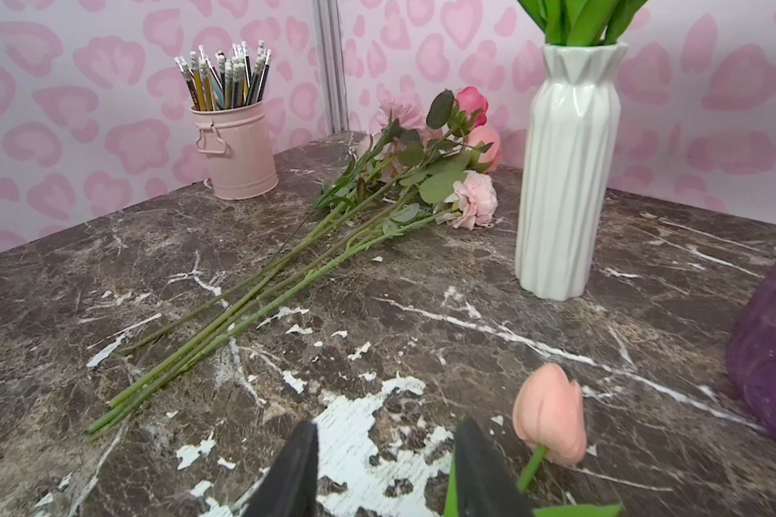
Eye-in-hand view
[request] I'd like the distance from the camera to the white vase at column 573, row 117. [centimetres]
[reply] 26 cm
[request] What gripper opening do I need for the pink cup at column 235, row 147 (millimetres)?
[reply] 85 mm
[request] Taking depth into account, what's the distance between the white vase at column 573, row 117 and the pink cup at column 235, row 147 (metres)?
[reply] 0.41 m
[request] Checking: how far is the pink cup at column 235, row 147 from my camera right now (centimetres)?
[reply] 52 cm
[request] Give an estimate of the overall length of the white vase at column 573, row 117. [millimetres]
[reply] 178 mm
